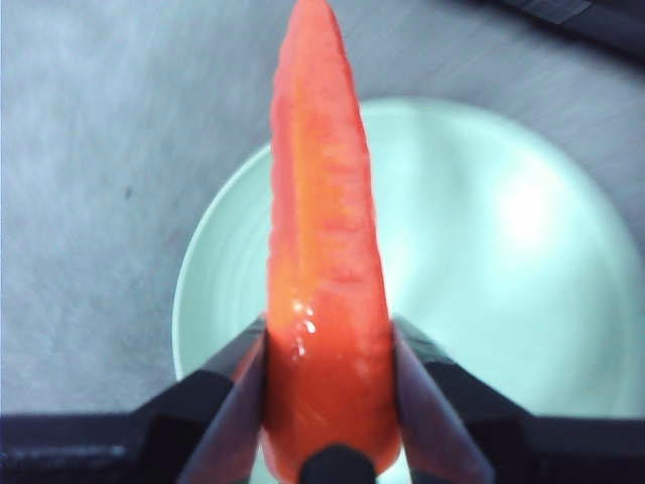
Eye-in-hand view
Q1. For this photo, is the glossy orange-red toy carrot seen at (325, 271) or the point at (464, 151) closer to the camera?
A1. The glossy orange-red toy carrot seen at (325, 271) is in front.

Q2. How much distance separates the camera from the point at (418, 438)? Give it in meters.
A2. It's about 0.09 meters away.

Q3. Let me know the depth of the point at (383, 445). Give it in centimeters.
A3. 10 centimeters from the camera.

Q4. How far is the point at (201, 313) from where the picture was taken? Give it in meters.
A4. About 0.24 meters from the camera.

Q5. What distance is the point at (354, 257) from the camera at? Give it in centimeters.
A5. Roughly 12 centimeters from the viewpoint.

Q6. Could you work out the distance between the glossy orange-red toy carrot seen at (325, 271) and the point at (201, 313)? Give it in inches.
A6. 6 inches

